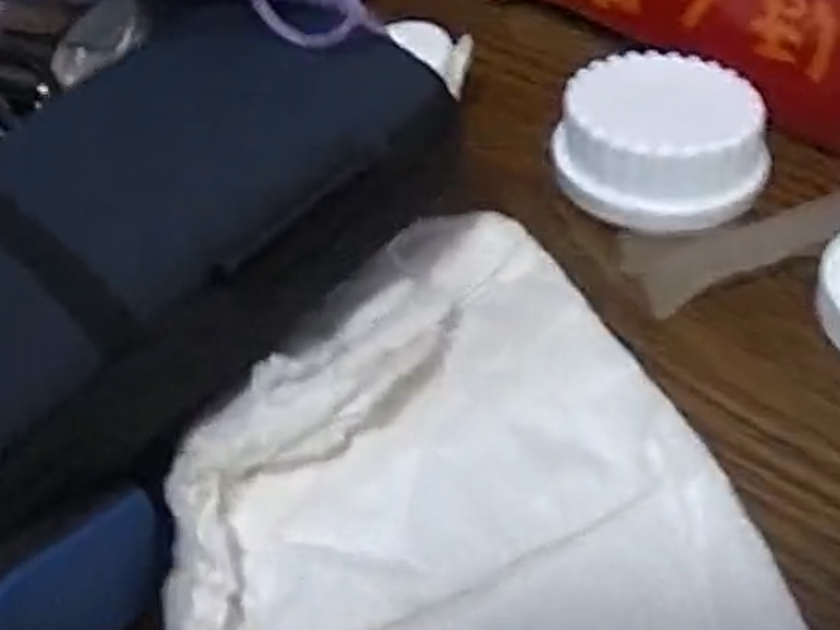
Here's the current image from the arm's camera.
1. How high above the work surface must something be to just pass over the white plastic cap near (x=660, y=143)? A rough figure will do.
19 mm
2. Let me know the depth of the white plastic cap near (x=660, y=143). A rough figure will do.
198 mm
